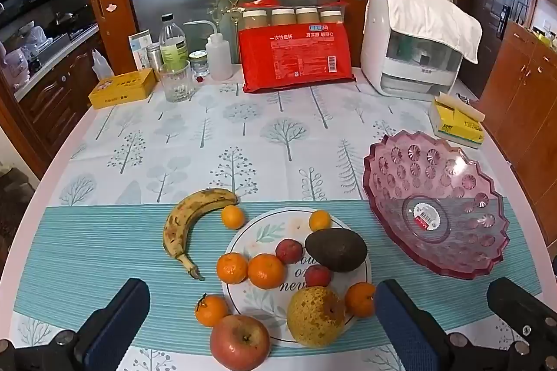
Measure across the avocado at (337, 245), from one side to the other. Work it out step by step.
Actual size ≈ 5.6 cm
Edge pixels: (324, 266), (348, 229)
Apparent size = √((348 − 324)² + (266 − 229)²) = 44 px
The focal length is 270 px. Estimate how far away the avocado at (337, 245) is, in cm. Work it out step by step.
Distance from the camera = focal length × actual size ÷ apparent size = 270 × 5.6 ÷ 44 = 34.4 cm
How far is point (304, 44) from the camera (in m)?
0.535
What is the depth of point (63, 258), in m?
0.364
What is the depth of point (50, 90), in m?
1.092
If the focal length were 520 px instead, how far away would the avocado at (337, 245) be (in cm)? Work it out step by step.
Distance from the camera = focal length × actual size ÷ apparent size = 520 × 5.6 ÷ 44 = 66.2 cm
